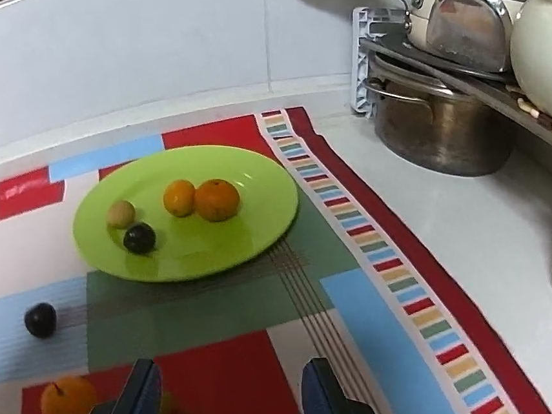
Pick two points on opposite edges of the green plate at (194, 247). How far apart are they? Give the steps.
Real span ≈ 21.7 cm
Edges: (73, 233), (297, 194)
Span in the image = √((297 - 73)² + (233 - 194)²) = 227 px
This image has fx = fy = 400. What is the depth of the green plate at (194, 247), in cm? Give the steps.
Depth = focal length × real span / span in the image = 400 × 21.7 / 227 = 38.2 cm
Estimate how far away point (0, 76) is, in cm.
40.3
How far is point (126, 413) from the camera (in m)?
0.092
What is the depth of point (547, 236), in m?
0.324
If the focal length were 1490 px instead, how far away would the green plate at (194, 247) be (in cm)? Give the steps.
Depth = focal length × real span / span in the image = 1490 × 21.7 / 227 = 142.4 cm
